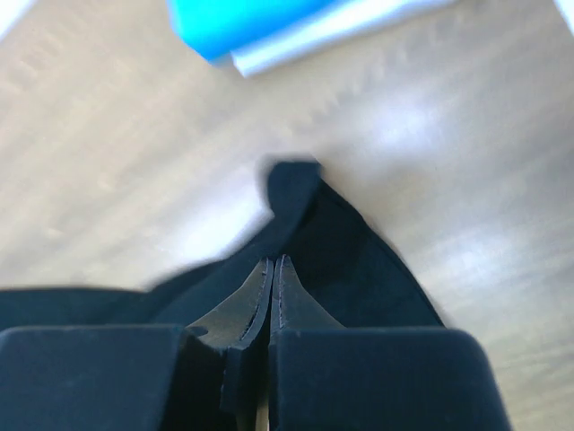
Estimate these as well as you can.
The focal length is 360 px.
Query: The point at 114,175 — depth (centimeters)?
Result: 39.9 cm.
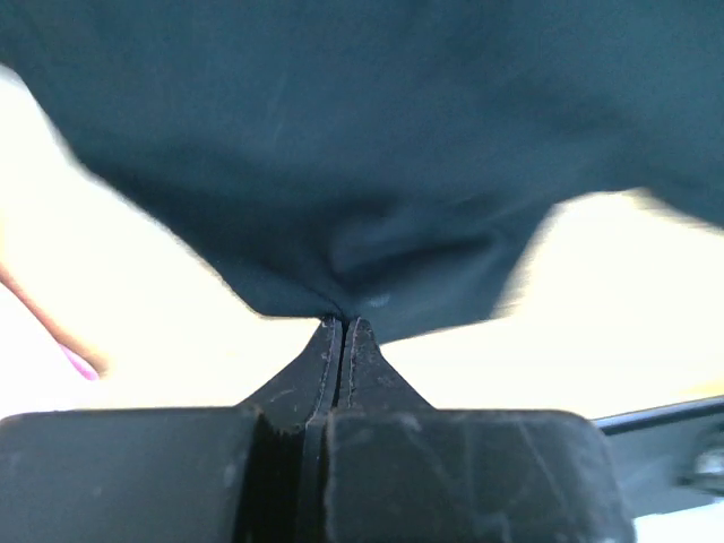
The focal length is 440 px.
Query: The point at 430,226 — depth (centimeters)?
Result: 21.8 cm.
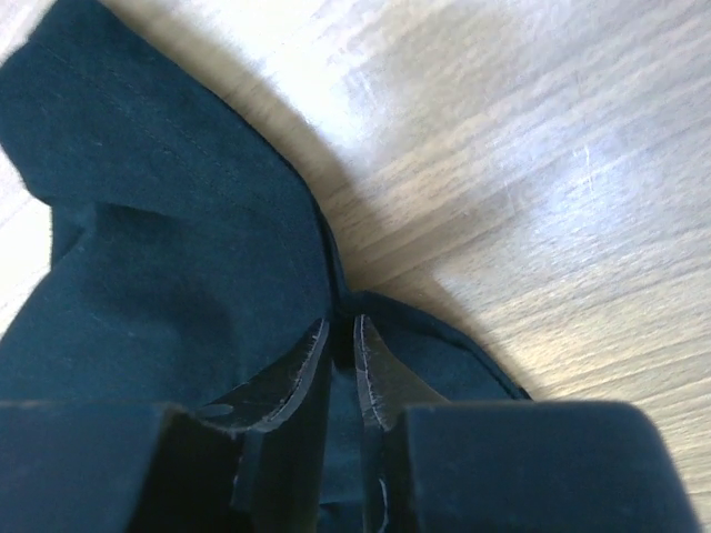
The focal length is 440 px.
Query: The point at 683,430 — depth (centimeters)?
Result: 17.6 cm.
